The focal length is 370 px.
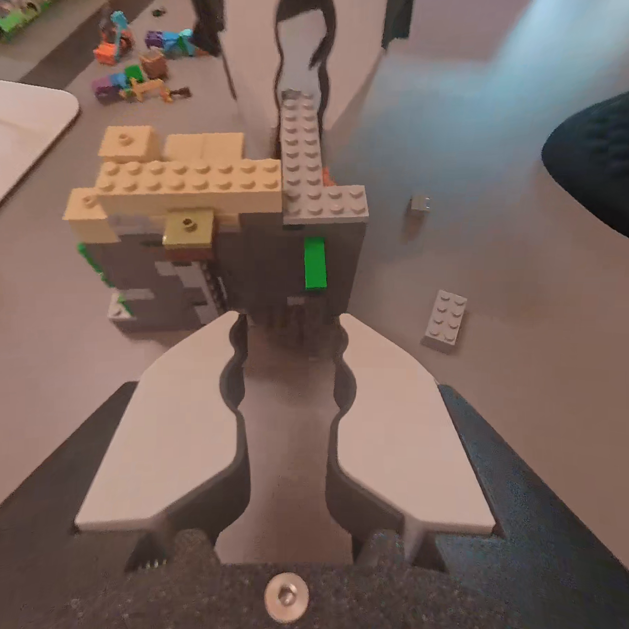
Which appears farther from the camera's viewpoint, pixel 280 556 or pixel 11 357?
pixel 11 357

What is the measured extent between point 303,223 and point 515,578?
0.120 meters

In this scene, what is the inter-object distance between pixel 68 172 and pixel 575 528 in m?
0.339

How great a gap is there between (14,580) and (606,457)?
0.751 ft

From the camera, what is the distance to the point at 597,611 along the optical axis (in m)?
0.051

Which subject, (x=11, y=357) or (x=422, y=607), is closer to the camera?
(x=422, y=607)

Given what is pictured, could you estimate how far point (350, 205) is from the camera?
14.5cm

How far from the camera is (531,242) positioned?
0.820 ft

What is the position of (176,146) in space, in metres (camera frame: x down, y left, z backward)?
(-0.068, 0.058, -0.155)

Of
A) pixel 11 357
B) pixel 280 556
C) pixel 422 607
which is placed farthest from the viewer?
pixel 11 357

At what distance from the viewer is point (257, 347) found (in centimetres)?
20.4

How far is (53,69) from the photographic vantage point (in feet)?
1.112

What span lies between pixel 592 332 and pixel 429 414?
185mm

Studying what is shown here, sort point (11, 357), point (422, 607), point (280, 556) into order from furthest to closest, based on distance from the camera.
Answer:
point (11, 357) > point (280, 556) > point (422, 607)

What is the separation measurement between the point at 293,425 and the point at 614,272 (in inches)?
8.51

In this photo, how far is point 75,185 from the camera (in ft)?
0.869

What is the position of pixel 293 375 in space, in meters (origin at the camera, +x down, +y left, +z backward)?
(0.034, 0.012, -0.197)

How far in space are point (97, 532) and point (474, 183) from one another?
0.294m

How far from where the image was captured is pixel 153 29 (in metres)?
0.378

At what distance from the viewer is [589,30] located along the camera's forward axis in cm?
38.6

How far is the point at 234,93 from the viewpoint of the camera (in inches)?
6.93

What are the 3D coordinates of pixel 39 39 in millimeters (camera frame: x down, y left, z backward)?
(-264, 267, -364)
